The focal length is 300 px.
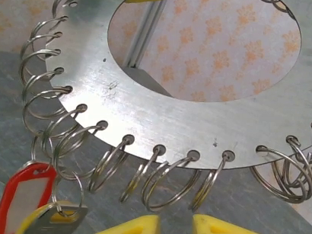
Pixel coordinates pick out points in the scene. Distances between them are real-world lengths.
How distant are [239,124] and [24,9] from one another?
0.743m

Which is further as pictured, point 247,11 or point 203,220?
point 247,11

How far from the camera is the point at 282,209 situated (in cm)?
58.4

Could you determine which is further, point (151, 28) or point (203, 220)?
point (151, 28)

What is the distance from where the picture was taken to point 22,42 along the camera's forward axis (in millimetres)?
760

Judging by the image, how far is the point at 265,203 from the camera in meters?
0.577

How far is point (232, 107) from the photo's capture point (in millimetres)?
107

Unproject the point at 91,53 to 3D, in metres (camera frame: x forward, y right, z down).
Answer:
(0.126, -0.027, -0.027)

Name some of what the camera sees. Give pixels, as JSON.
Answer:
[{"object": "yellow-headed key", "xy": [44, 230]}, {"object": "red-tagged key", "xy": [21, 199]}]

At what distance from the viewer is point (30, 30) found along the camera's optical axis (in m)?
0.754

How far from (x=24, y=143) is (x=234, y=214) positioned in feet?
1.186

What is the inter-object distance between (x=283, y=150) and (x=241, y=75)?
2.134 feet

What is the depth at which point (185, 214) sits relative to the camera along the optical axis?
0.460 metres

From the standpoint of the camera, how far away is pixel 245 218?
51.0 centimetres

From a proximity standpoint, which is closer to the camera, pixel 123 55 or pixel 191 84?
pixel 191 84

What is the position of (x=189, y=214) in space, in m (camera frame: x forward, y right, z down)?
(0.464, 0.053, 0.153)

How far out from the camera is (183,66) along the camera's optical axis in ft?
2.778
